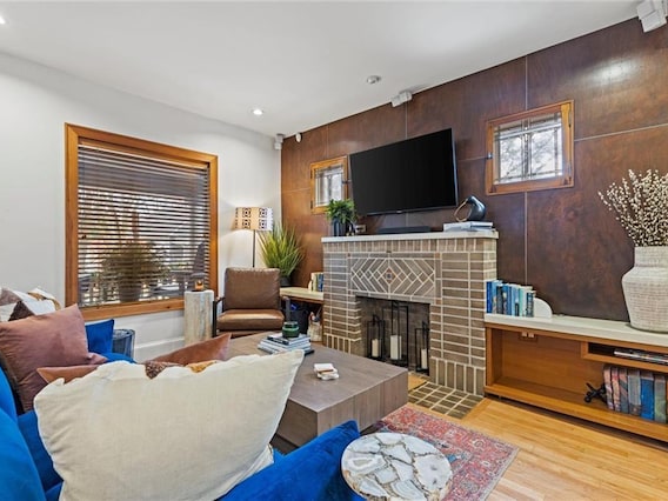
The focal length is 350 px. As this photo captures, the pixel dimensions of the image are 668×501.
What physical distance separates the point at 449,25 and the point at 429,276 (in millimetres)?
1915

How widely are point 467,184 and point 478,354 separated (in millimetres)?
1500

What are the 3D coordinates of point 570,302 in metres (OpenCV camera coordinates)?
(1.79, 0.40, 2.65)

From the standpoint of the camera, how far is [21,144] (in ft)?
9.59

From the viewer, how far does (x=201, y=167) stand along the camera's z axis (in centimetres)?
417

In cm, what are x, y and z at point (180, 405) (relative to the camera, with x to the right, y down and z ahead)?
(-30, 30, 68)

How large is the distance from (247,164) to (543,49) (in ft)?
11.1

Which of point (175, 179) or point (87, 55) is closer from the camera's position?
point (87, 55)

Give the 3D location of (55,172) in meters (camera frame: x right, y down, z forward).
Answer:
(-2.52, -0.71, 3.11)

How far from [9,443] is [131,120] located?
145 inches

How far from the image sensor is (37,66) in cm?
299

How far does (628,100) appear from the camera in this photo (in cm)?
244

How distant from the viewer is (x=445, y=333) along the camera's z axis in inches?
116

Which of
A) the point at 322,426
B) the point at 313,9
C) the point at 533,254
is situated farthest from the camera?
the point at 533,254

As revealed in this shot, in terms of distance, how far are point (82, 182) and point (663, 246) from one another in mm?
4654

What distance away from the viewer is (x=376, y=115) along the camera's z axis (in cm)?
390

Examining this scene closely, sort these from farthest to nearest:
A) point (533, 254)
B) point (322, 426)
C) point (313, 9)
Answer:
point (533, 254) → point (313, 9) → point (322, 426)

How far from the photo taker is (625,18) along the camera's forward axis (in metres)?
2.42

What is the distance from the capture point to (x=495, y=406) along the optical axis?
257 cm

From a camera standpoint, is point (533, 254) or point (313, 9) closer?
point (313, 9)

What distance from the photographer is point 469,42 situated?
2709 mm

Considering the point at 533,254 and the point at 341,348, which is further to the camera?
the point at 341,348

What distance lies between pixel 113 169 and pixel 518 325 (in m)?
3.94
